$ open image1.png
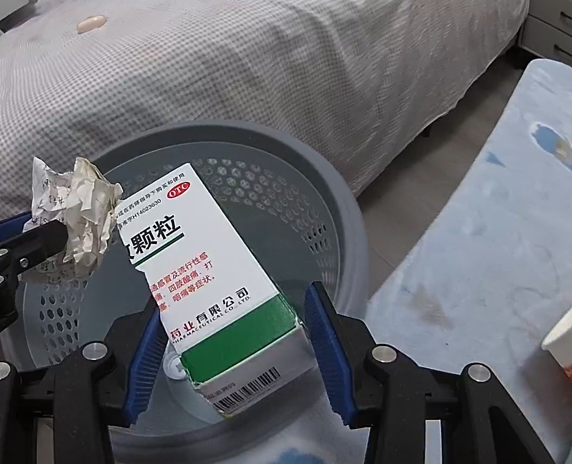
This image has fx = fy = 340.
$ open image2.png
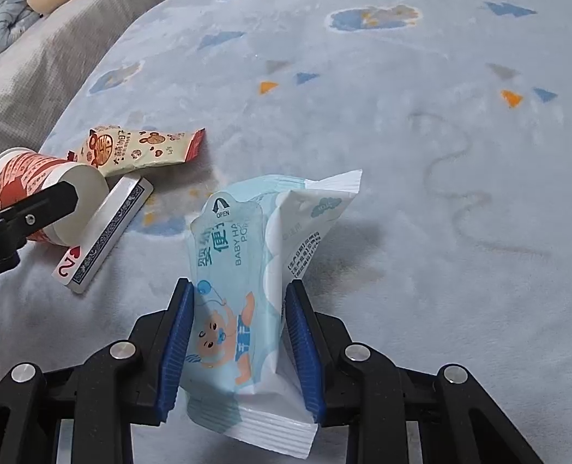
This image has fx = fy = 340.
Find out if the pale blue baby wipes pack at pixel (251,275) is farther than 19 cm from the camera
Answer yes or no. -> no
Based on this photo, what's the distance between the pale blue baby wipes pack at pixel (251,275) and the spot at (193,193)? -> 10.4 cm
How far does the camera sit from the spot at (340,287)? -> 14.0 cm
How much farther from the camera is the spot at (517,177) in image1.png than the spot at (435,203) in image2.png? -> 7.9 cm
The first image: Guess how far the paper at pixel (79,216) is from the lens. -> 15.7 cm
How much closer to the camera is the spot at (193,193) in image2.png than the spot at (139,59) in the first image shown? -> 10.2 cm
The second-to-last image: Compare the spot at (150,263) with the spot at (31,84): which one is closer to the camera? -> the spot at (150,263)
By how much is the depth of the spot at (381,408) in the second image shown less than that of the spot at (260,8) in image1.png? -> 28.2 cm
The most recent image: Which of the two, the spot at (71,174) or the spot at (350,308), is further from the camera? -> the spot at (71,174)
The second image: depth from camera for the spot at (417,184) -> 15.4 cm
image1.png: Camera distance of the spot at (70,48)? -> 35.1 cm
